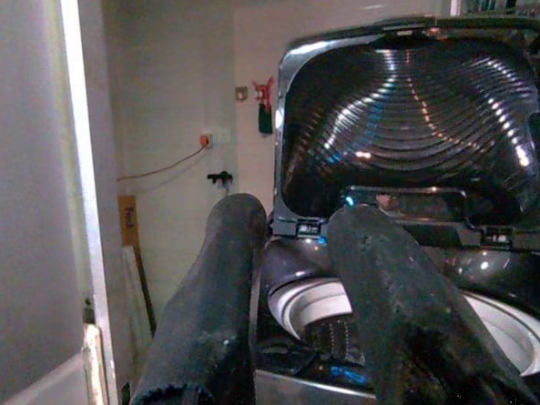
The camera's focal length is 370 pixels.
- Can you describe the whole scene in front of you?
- Your two dark gripper fingers reach towards what looks like a top-loading washing machine with its lid open. Behind it is a pale wall with an orange cord and a few small items hanging on it, and a whitish panel stands on the left.
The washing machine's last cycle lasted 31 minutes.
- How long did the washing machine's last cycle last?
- Its last cycle lasted 31 minutes.
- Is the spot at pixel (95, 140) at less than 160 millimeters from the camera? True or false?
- False
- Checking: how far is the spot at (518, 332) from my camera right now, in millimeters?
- Roughly 572 millimeters
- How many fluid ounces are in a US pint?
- 16 fluid ounces
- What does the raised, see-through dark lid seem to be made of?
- It seems to be made of glossy dark plastic.
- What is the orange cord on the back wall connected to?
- It runs to a plug in a socket on the wall.
